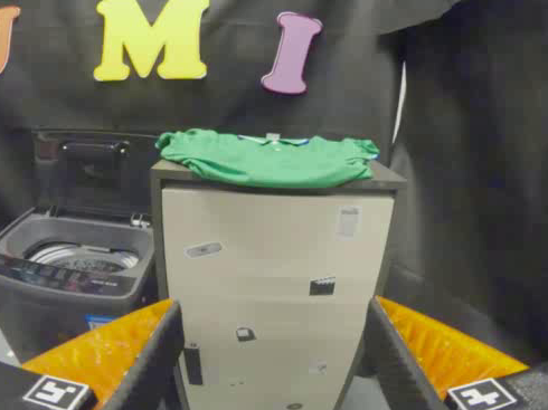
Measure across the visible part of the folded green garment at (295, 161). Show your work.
Physical size ~ 31.8 cm
Edges: (160, 154), (370, 166)
Size in pixels = sqrt((370 - 160)**2 + (166 - 154)**2) = 210 px
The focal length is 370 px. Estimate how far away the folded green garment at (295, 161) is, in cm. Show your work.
Depth = focal length * physical size / size in pixels = 370 * 31.8 / 210 = 56.0 cm
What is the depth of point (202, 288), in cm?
53.5
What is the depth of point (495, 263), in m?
0.683
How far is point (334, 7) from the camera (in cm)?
108.5
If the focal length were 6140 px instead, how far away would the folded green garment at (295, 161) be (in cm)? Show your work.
Depth = focal length * physical size / size in pixels = 6140 * 31.8 / 210 = 929.8 cm
